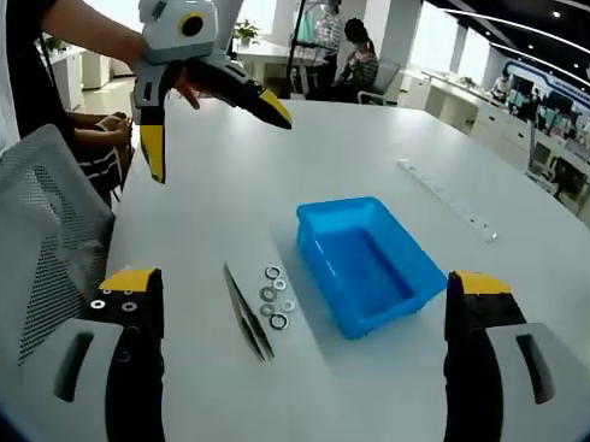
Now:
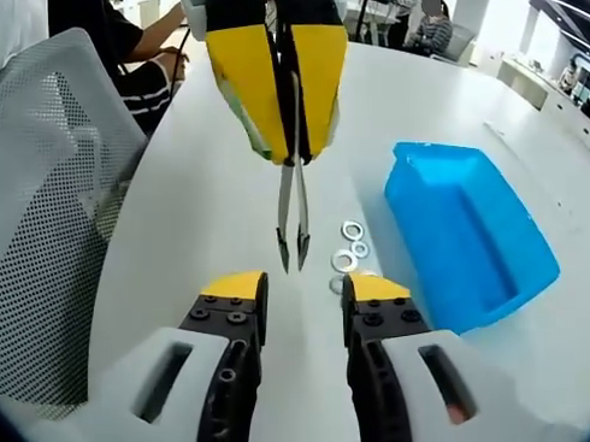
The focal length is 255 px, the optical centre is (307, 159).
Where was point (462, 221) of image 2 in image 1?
[365, 254]
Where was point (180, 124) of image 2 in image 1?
[134, 198]
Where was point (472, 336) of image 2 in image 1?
[379, 339]
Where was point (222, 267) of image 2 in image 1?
[184, 306]
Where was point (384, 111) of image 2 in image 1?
[300, 169]
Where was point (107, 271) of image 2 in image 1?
hidden
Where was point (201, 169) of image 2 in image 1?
[158, 235]
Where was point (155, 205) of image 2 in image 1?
[129, 266]
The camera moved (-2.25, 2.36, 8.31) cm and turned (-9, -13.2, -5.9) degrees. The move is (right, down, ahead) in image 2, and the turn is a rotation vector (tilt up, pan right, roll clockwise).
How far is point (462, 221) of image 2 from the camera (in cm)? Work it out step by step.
Same point in image 1: (365, 254)
Lens distortion: too large to triangulate
Depth by eye ≈ 22.0 cm
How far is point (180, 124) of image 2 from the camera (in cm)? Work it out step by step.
Same point in image 1: (134, 198)
Lens distortion: too large to triangulate
Depth by eye ≈ 28.1 cm
